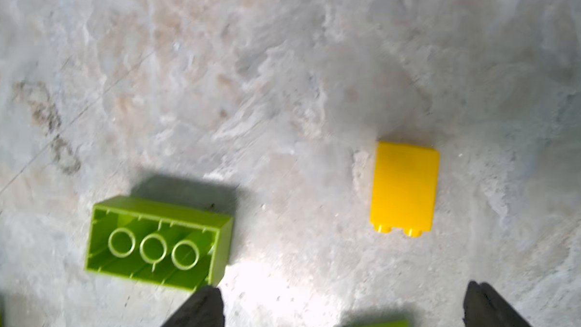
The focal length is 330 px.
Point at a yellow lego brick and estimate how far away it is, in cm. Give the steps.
Position in the image: (407, 164)
Edges: (373, 186), (435, 193)
Size in pixels = √((435 - 373)² + (193 - 186)²) = 62 px
Physical size ≈ 3.2 cm
Distance from the camera = focal length · physical size / size in pixels = 330 · 3.2 / 62 = 17.0 cm
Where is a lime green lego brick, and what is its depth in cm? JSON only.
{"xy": [159, 243], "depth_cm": 16.2}
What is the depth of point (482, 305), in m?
0.088
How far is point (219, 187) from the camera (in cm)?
17.7
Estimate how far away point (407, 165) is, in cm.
16.6
